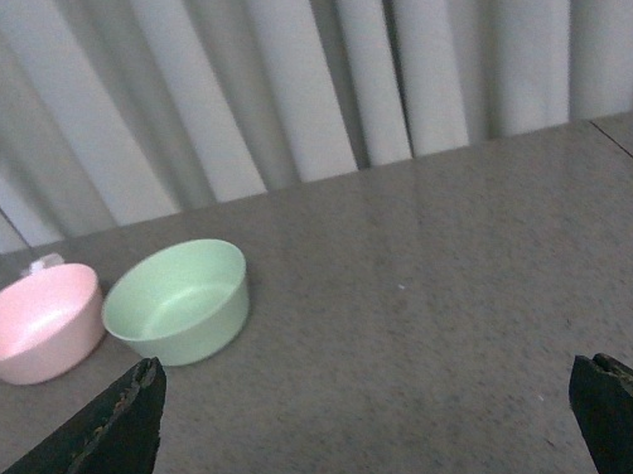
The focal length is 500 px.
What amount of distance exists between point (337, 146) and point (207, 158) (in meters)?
0.152

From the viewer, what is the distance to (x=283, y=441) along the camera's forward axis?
12.44 inches

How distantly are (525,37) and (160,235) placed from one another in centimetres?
45.2

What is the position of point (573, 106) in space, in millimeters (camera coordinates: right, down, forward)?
(294, -149, 580)

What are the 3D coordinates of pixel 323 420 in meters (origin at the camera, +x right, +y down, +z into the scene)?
(0.004, 0.120, 0.323)

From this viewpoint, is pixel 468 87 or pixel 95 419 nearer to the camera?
pixel 95 419

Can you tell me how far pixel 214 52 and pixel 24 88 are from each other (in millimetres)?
220

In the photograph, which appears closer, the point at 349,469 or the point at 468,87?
the point at 349,469

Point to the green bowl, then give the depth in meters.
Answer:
(175,301), 0.465 meters

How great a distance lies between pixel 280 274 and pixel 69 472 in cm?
40.7

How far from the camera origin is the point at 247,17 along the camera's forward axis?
0.518m

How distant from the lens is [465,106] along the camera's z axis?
1.880 ft

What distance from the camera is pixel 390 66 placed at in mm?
535

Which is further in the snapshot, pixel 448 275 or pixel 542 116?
pixel 542 116

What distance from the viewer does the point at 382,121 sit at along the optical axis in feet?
1.857

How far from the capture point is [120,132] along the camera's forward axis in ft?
1.862

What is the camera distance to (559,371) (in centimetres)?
31.6

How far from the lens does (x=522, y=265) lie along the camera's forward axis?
0.409m
